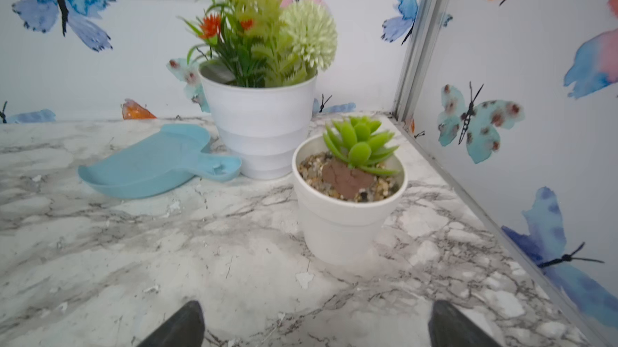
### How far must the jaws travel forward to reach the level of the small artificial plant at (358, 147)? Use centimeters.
9.3

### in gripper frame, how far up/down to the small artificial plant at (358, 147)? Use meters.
up 0.036

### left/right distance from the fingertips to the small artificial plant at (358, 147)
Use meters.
right 0.032

